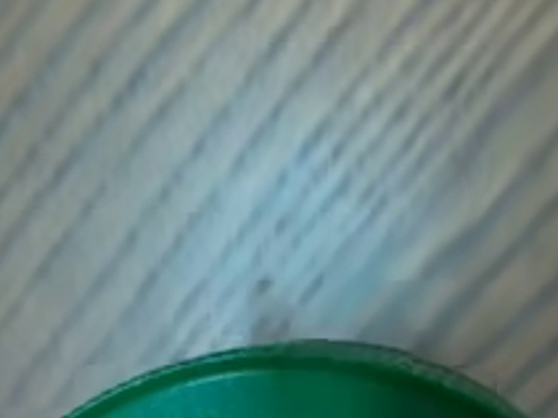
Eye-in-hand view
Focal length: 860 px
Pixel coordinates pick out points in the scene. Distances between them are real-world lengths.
pixel column 511, row 59 / pixel column 273, row 72 distance	5.2 cm.
distance camera to pixel column 511, row 59	18.1 cm.
closest to lens, pixel column 249, row 395 or pixel column 162, row 252	Pixel column 249, row 395.
pixel column 448, row 250 distance from lens	18.0 cm.
est. distance pixel column 294, row 308 to pixel column 162, row 252	3.2 cm.
depth reading for pixel column 294, row 308	18.5 cm.
